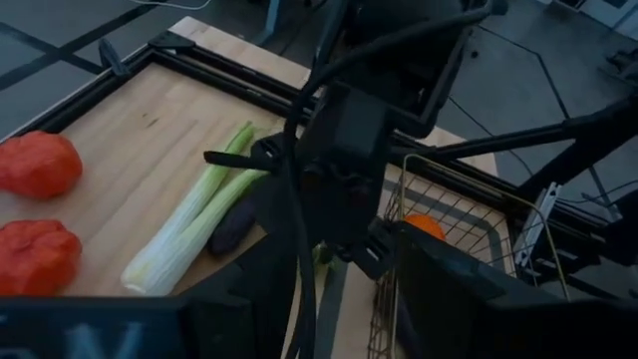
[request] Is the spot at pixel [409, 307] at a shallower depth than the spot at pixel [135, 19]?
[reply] yes
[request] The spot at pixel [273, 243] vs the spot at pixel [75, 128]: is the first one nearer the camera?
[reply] yes
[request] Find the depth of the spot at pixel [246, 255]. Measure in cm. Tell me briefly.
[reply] About 7.8 centimetres from the camera.
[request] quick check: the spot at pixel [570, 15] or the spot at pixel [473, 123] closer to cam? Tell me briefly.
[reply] Looks like the spot at pixel [473, 123].
